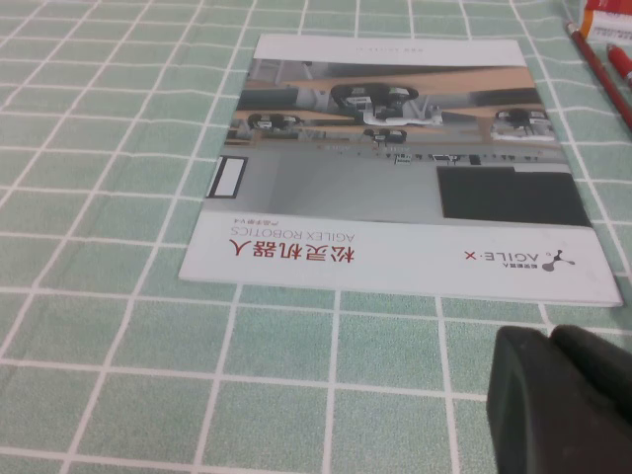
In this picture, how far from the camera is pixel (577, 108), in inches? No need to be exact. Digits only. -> 17
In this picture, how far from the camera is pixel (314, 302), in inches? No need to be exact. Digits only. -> 12
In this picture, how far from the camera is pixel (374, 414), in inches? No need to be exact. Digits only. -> 10
